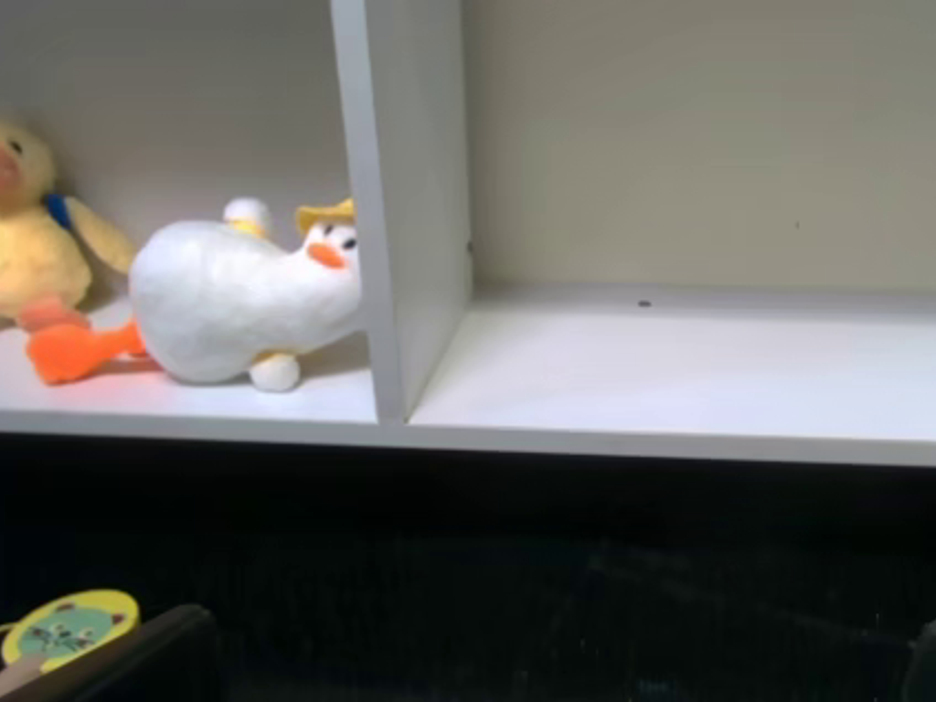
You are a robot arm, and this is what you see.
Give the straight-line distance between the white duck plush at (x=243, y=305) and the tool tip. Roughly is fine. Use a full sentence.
The distance separating the white duck plush at (x=243, y=305) from the fingertips is 30 cm.
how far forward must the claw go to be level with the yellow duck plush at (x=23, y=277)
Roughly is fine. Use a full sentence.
The approach-axis offset between the TCP and the yellow duck plush at (x=23, y=277) is 30 cm.
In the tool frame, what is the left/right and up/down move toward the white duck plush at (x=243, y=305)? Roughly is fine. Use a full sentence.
Aligning the claw with the white duck plush at (x=243, y=305) in the tool frame takes 16 cm left and 5 cm down.
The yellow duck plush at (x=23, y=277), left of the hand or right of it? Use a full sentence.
The side of the gripper that the yellow duck plush at (x=23, y=277) is on is the left.
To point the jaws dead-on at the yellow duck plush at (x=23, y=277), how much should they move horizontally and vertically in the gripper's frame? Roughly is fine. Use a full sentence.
The sideways and vertical offset from the gripper's axis to the yellow duck plush at (x=23, y=277) is 30 cm left and 5 cm down.
